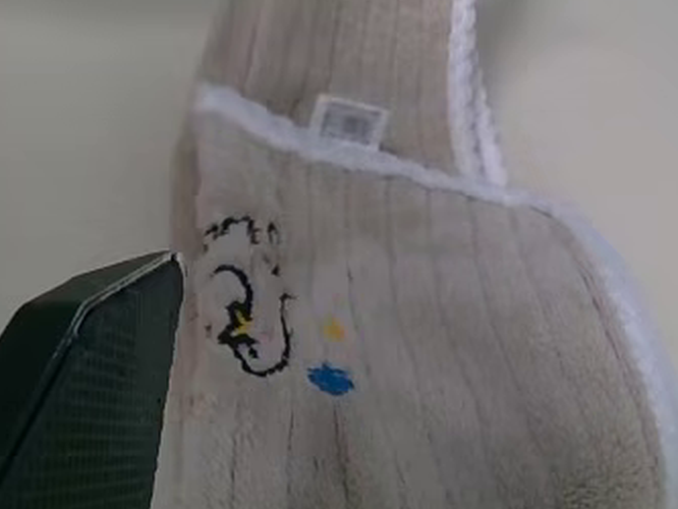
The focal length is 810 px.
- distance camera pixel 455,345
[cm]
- Around 21.5 cm.
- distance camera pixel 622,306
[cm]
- Around 23.5 cm.
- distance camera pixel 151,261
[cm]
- Around 9.5 cm.
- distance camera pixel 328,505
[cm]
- Around 17.5 cm.
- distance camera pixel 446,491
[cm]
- Around 18.4 cm.
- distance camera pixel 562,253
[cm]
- Around 25.0 cm.
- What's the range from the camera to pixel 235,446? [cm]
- It's about 18.0 cm away.
